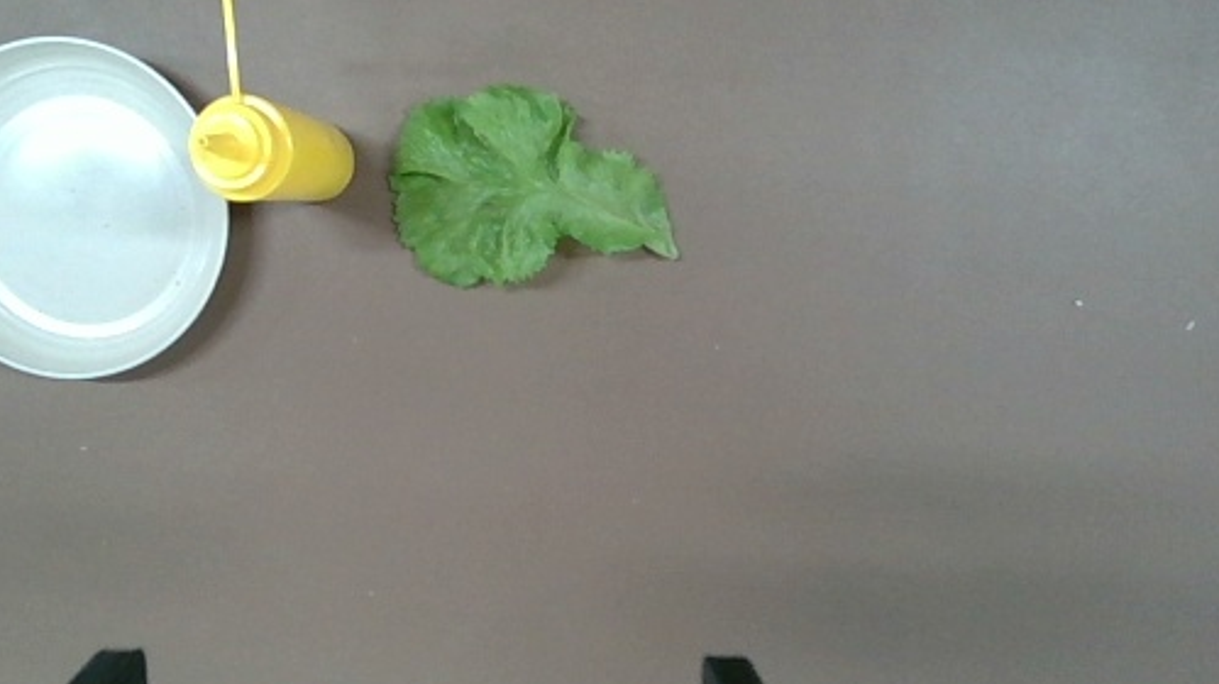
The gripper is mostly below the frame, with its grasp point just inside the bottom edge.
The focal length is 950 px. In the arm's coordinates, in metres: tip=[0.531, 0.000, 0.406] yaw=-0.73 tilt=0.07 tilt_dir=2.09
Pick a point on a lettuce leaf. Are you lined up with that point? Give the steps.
Lettuce leaf: at (497, 181)
Going straight down, the gripper lands at: (516, 368)
Offset right in the picture ≈ -0.009 m
Offset up in the picture ≈ 0.111 m
Picture right, in the arm's axes = (cos(yaw), sin(yaw)) = (cos(-0.73), sin(-0.73)) = (0.745, -0.667)
Picture up, in the arm's axes = (-sin(yaw), cos(yaw)) = (0.667, 0.745)
Move = offset right × picture right + offset up × picture up = -0.009 × (0.745, -0.667) + 0.111 × (0.667, 0.745) = (0.067, 0.089) m
New position = tip + move = (0.531, 0.000) + (0.067, 0.089) = (0.598, 0.089) m
Length of the move = √(0.067² + 0.089²) = 0.111 m
Lined up (within 0.02 m)? 0.111 ≥ 0.02, so no
